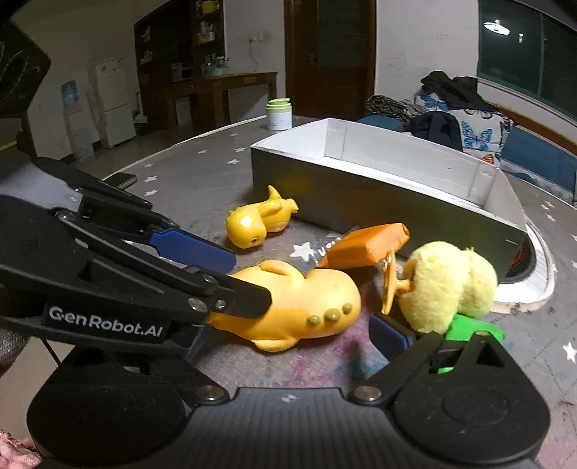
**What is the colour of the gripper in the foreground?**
Mainly black

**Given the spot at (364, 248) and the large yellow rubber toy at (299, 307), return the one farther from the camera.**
the spot at (364, 248)

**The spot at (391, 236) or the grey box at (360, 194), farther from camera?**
the grey box at (360, 194)

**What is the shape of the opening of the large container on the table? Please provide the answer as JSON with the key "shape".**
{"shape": "rectangular"}

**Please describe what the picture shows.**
The picture shows a black gripper above a speckled table on which several colourful objects lie in front of an open container, with a room in the background.

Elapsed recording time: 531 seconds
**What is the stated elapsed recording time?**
531 seconds

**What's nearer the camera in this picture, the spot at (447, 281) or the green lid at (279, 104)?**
the spot at (447, 281)

